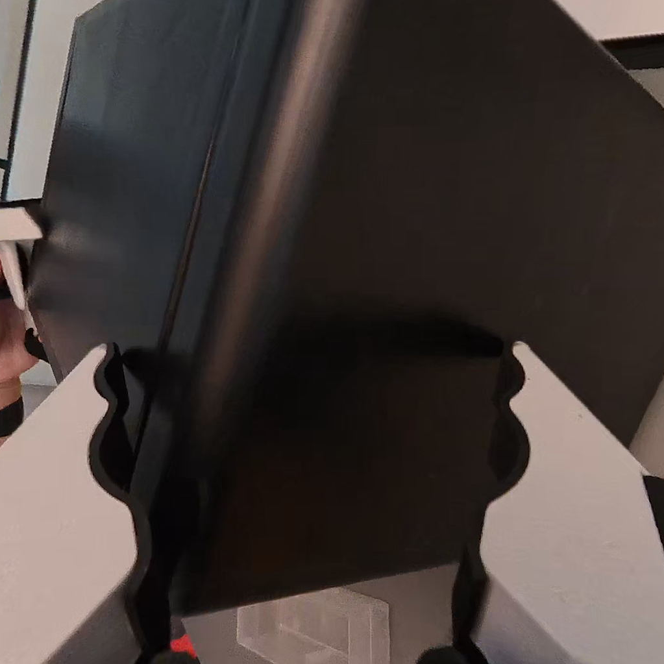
* **estimated depth of the spot at (650,568):** 70 mm
* **Euclidean distance the spot at (650,568) to the spot at (209,57):** 132 mm
* **lens-to-spot at (394,303) distance:** 123 mm
* **the spot at (6,467) z distance from camera:** 85 mm
* **the spot at (324,448) camera depth:** 125 mm
